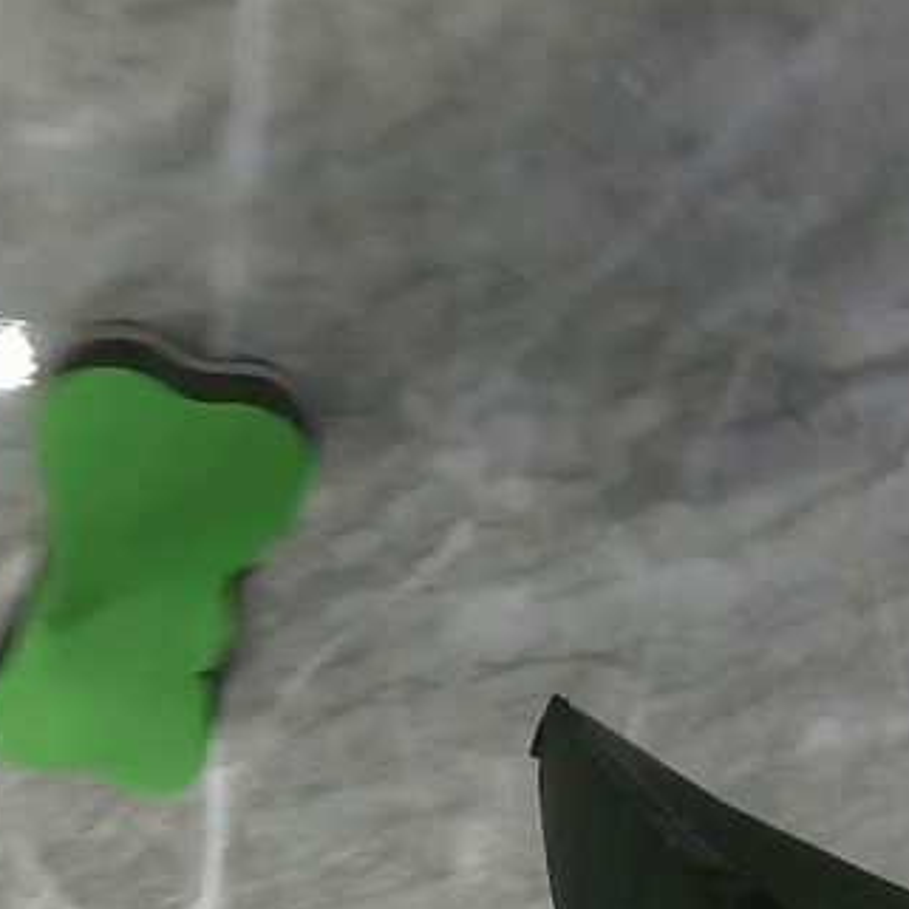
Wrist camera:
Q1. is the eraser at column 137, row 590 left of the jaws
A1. Yes

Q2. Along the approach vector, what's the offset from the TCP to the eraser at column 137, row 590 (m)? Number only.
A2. 0.024

